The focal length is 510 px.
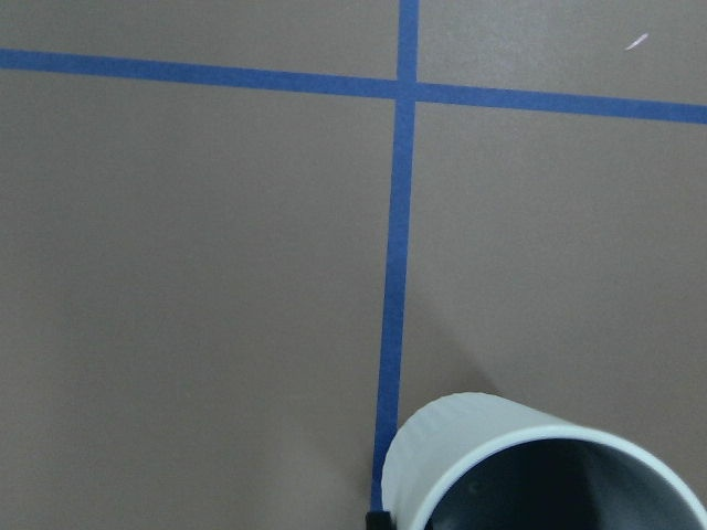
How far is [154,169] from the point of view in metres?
0.245

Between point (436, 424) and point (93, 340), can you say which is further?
point (93, 340)

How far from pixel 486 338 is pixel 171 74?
200 mm

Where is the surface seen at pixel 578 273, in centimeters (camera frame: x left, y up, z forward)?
(-10.9, -0.5, 25.0)

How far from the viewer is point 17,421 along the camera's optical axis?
0.230 m

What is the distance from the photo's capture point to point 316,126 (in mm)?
252

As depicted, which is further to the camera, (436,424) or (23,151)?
(23,151)

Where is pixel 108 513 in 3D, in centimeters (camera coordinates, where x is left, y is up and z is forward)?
(11.0, -11.2, 22.7)

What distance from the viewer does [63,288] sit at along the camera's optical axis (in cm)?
23.7

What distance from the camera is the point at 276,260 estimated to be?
244 mm

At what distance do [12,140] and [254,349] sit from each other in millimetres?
153

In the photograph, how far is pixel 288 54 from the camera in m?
0.255

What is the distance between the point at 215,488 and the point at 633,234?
234mm

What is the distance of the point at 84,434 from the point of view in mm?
231

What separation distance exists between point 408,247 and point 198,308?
104 millimetres

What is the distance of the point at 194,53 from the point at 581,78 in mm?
196

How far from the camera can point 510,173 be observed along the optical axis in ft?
0.833

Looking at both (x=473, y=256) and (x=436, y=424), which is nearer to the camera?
(x=436, y=424)

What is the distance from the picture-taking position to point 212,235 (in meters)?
0.243

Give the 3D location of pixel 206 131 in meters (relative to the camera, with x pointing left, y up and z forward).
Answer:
(0.072, 0.064, 0.249)

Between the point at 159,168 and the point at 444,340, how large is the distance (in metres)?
0.160
